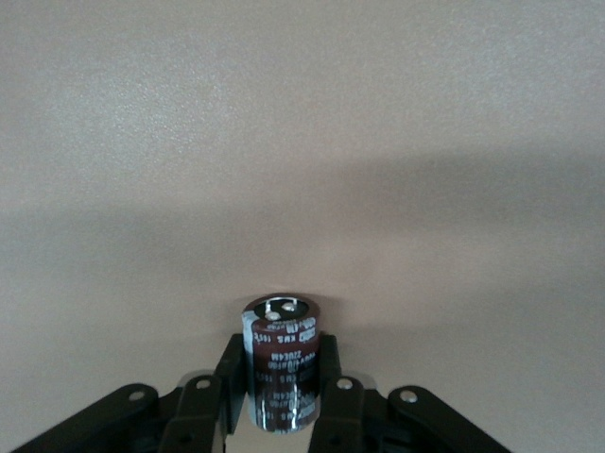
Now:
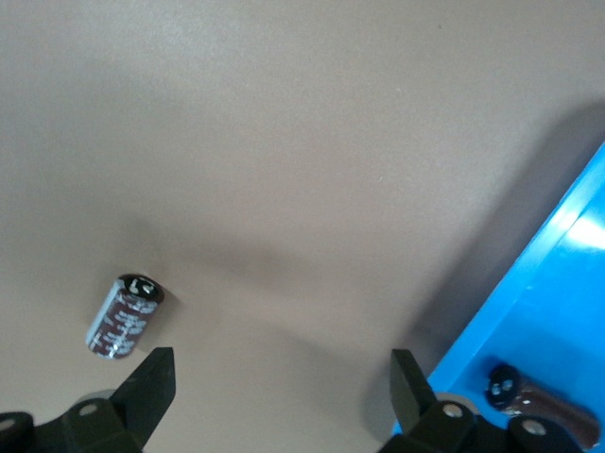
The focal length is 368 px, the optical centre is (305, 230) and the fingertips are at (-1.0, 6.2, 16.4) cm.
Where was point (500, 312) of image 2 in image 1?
out of view
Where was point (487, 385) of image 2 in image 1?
out of view
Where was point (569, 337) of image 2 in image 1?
out of view
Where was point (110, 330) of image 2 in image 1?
[274, 390]
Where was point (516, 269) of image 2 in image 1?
out of view
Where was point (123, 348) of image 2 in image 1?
[305, 408]
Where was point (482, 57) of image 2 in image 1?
out of view
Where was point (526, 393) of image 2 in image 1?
out of view
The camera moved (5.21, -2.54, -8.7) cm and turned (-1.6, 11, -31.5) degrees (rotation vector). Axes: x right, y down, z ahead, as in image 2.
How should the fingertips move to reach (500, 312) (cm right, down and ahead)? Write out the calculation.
Match in image 1: out of view, so can't triangulate
Estimated depth ≈ 20.5 cm
Right of the camera = (x - centre x) · depth / focal length = (500 - 305) · 20.5 / 368 = 10.9 cm
Down from the camera = (y - centre y) · depth / focal length = (312 - 230) · 20.5 / 368 = 4.6 cm
From the fingertips = (right, down, depth) - fingertips = (10.9, 4.6, 20.5) - (-1.0, 6.2, 16.4) = (11.9, -1.6, 4.1) cm
Between the fingers? no
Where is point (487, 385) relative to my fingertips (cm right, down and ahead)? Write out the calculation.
Match in image 1: out of view, so can't triangulate
Estimated depth ≈ 24.7 cm
Right of the camera ≈ 12.4 cm
Down from the camera ≈ 10.6 cm
From the fingertips = (right, down, depth) - fingertips = (12.4, 10.6, 24.7) - (-1.0, 6.2, 16.4) = (13.4, 4.4, 8.3) cm
Between the fingers? no
